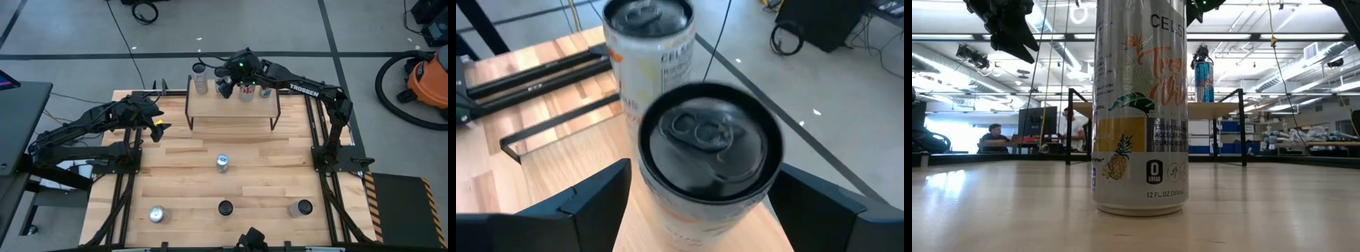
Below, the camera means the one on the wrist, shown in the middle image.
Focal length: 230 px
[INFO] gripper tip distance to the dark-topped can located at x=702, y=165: 2.6 cm
